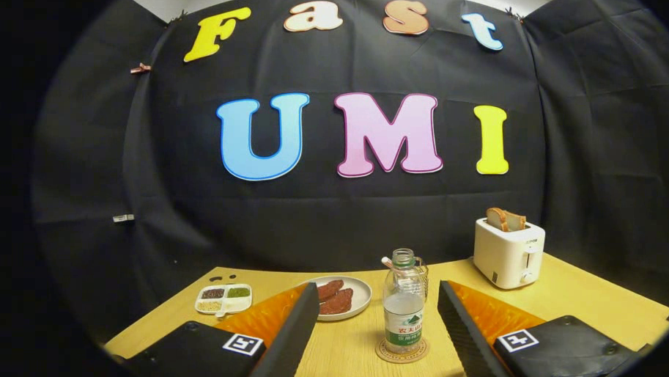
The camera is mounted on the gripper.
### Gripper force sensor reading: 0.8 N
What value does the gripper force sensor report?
The gripper force sensor reports 0.8 N.

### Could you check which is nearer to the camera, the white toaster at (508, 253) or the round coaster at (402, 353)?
the round coaster

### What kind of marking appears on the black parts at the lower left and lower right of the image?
Each black part bears a square black-and-white marker.

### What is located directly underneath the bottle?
A round coaster is underneath the bottle.

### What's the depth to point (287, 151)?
roughly 701 millimetres

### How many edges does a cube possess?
A cube possesses twelve edges.

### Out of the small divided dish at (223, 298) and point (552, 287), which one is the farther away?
the small divided dish at (223, 298)

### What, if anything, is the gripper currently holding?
Nothing

